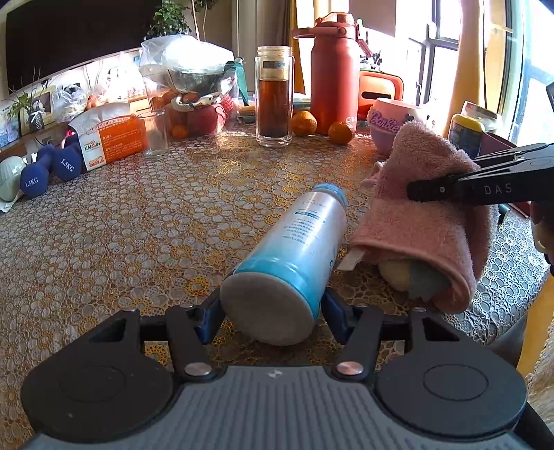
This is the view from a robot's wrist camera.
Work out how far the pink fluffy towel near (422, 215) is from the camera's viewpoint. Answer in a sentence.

The depth of the pink fluffy towel near (422, 215) is 16.8 centimeters.

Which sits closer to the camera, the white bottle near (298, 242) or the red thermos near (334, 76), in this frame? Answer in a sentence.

Comparing how far the white bottle near (298, 242) and the red thermos near (334, 76) are from the camera, the nearer is the white bottle.

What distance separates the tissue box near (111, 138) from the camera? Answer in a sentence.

The distance between the lens and the tissue box near (111, 138) is 38.2 centimeters.

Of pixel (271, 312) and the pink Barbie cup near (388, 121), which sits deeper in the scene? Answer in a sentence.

As for pixel (271, 312) and the pink Barbie cup near (388, 121), the farther away is the pink Barbie cup near (388, 121).

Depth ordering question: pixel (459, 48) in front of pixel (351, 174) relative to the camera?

No

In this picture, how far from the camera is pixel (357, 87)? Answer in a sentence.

Measured from the camera, pixel (357, 87) is 44.8 centimeters away.

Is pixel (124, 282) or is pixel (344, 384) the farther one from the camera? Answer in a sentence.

From the camera's viewpoint, the farther of pixel (124, 282) and pixel (344, 384) is pixel (124, 282).

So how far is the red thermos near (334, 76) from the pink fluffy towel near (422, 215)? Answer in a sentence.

A straight line from the red thermos near (334, 76) to the pink fluffy towel near (422, 215) would be 37.8 centimeters long.

